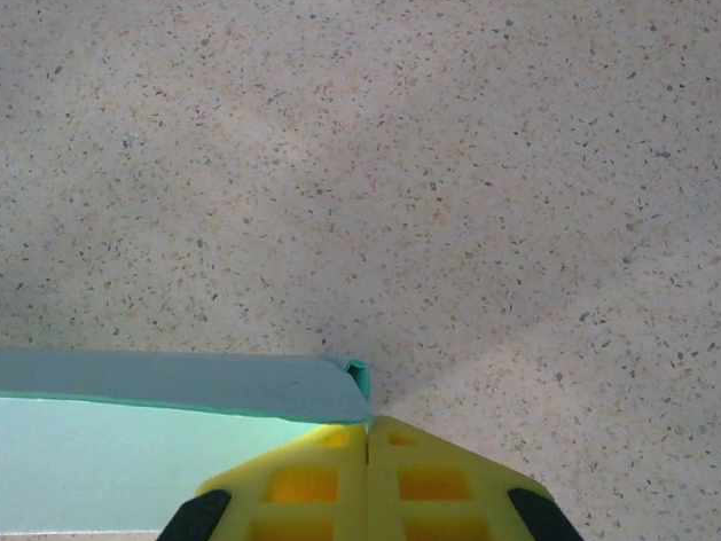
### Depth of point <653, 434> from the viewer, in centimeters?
About 20.6 centimeters.

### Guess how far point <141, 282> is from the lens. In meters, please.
About 0.229 meters.

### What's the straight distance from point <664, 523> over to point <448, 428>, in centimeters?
About 10.3 centimeters.

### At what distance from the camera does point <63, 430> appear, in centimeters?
About 15.4 centimeters.

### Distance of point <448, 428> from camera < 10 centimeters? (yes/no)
No.

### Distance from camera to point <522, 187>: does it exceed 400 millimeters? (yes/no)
No.

